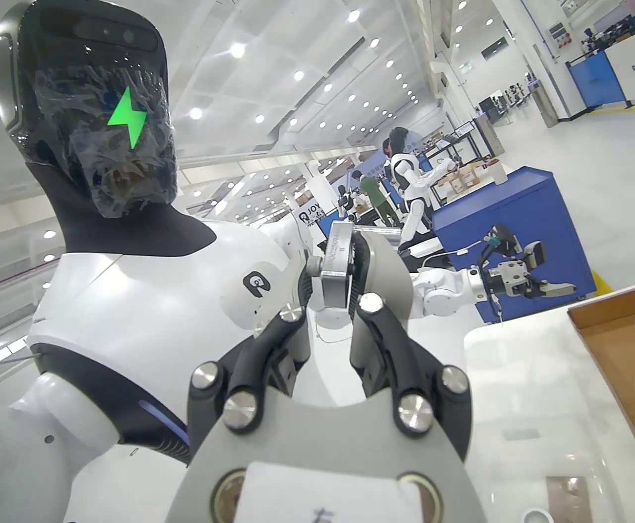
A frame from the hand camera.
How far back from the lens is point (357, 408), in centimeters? 6.0
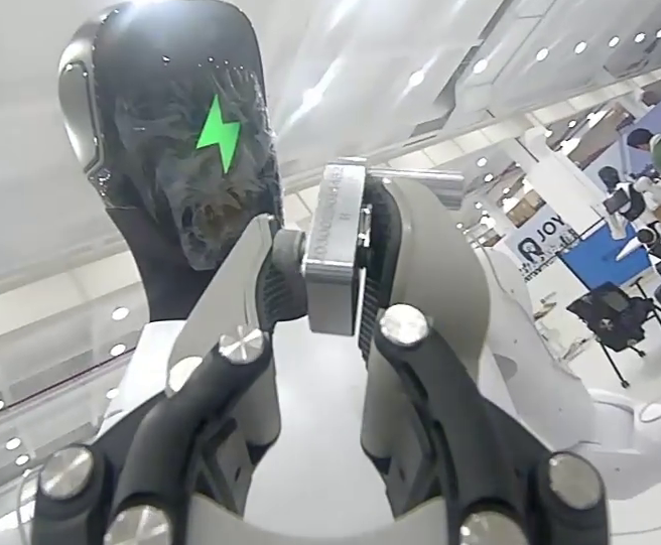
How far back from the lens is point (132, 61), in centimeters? 33.0
